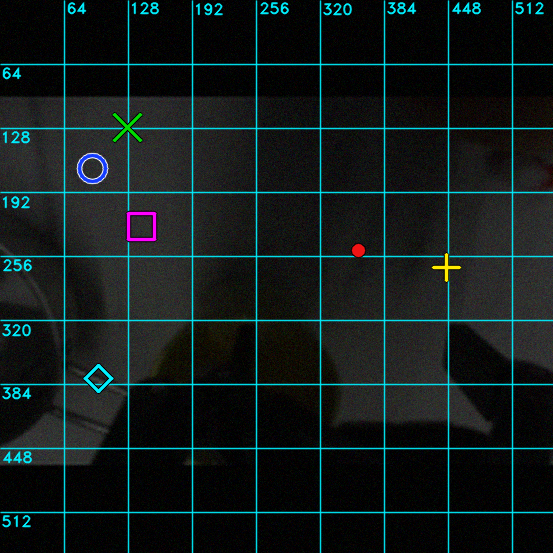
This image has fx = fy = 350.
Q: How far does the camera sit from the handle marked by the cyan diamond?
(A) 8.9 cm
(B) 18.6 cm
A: B
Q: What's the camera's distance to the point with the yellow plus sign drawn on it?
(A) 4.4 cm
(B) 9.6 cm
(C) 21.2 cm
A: C
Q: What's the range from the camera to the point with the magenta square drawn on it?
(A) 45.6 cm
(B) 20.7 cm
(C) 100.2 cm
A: B
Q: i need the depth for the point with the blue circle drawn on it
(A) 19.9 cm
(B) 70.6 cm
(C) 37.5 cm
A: A
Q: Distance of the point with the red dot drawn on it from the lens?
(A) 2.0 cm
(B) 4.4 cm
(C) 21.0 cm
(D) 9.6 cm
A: C
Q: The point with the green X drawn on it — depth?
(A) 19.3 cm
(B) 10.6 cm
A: A
